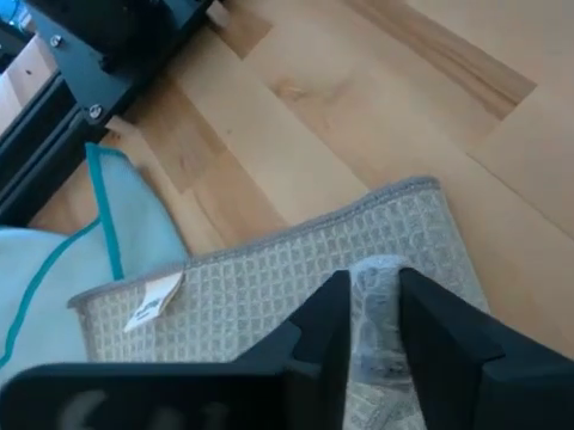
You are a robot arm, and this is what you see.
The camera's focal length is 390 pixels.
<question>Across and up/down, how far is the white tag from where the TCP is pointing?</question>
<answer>0.113 metres left and 0.059 metres down.</answer>
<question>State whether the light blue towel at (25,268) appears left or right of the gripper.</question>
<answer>I'd say left.</answer>
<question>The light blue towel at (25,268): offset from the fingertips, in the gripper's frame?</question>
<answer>It's 0.230 metres left, 0.069 metres down and 0.145 metres forward.</answer>
